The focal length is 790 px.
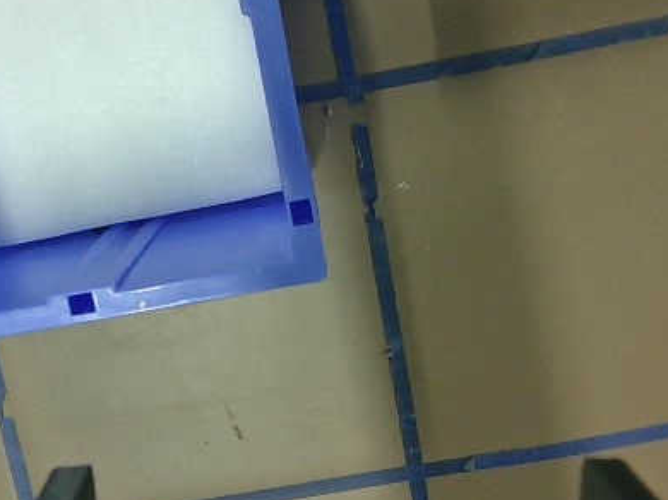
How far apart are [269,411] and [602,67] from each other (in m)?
0.274

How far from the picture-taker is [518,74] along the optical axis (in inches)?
17.29

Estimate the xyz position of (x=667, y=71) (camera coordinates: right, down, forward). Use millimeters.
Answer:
(181, -98, 442)

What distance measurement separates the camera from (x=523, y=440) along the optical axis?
19.46 inches

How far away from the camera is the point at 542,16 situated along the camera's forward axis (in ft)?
1.417

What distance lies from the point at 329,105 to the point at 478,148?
8.7 cm

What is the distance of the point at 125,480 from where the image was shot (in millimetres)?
492

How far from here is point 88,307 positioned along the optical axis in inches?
12.73

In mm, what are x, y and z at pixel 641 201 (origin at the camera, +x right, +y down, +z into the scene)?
(172, -28, 460)

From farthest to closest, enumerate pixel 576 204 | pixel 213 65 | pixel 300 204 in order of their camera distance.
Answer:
pixel 576 204, pixel 213 65, pixel 300 204

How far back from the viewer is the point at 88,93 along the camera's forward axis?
40.6 centimetres

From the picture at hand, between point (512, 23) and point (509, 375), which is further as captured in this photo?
point (509, 375)

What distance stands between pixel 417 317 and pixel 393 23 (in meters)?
0.170

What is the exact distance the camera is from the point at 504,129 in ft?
1.465

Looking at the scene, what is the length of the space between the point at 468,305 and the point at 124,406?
215mm

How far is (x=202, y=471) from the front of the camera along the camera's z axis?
49.2 cm

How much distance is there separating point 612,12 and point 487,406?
9.27 inches

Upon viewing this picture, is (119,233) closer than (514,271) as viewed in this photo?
Yes

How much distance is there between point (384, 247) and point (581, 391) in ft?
0.480

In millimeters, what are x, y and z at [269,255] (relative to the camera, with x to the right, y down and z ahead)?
(-28, 2, 338)

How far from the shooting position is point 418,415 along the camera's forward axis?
48.8 cm

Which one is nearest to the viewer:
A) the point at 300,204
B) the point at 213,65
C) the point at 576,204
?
the point at 300,204

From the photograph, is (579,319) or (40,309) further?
(579,319)
